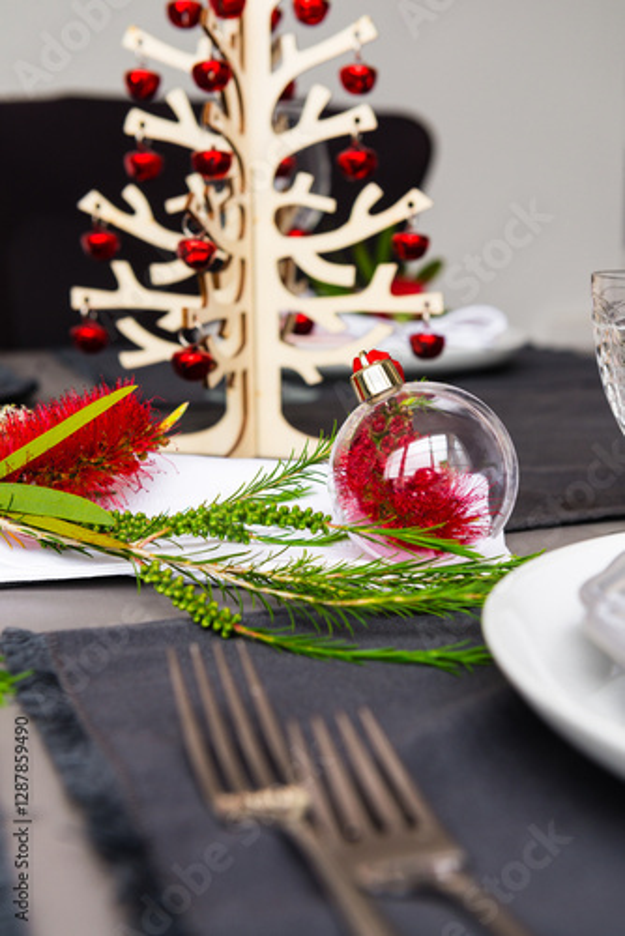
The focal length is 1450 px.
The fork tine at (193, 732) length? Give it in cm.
I make the fork tine at (193, 732) about 4.5 centimetres.
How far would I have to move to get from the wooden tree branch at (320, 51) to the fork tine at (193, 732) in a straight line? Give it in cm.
About 46.0 centimetres apart.
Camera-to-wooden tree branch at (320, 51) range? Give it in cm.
77.2 centimetres or so.
